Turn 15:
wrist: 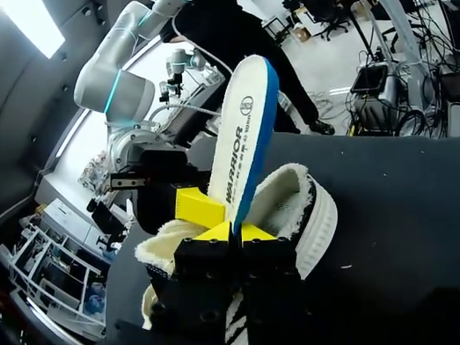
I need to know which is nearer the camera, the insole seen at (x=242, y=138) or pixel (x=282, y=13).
That would be the insole seen at (x=242, y=138).
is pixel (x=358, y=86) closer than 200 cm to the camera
yes
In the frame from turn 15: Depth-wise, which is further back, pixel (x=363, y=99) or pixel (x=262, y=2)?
The farther one is pixel (x=262, y=2).
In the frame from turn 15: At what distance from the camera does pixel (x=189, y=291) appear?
Close to 6.3 cm.
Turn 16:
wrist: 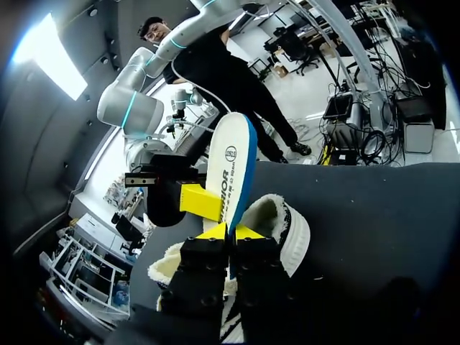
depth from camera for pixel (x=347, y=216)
Somewhere near 11.7 cm.
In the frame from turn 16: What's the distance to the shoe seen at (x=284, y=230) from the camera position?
I'd estimate 10.6 cm.
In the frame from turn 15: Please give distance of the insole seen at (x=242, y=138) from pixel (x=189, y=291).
I'd say 8.4 cm.
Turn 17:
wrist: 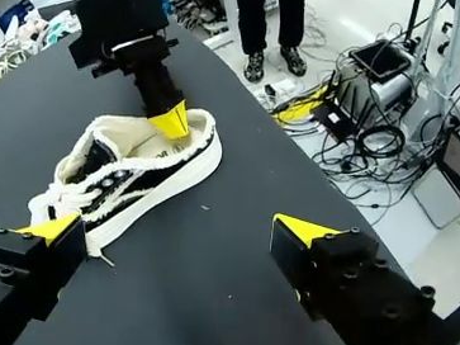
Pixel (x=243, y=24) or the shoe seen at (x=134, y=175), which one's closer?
the shoe seen at (x=134, y=175)
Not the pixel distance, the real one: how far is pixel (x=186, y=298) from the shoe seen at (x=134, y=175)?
I'd say 13.9 cm.
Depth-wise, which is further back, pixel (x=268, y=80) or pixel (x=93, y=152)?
Probably pixel (x=268, y=80).
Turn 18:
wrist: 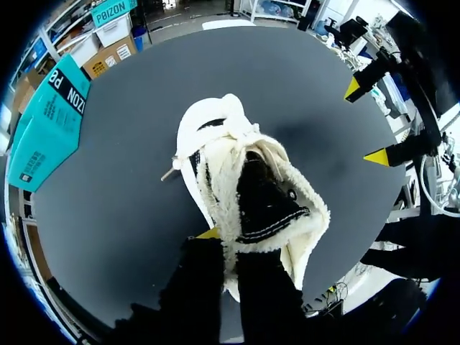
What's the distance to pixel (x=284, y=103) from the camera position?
Looks like 24.0 cm.
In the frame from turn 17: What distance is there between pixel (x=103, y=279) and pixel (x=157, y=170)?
Approximately 14.7 cm.
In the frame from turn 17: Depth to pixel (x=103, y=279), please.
About 26.9 cm.
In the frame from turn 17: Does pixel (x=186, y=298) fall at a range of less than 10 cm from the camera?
no
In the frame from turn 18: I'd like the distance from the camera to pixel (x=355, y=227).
That's 19.0 cm.
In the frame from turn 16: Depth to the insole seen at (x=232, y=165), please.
Close to 11.0 cm.
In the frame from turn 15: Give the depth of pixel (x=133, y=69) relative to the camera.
Looks like 364.7 cm.
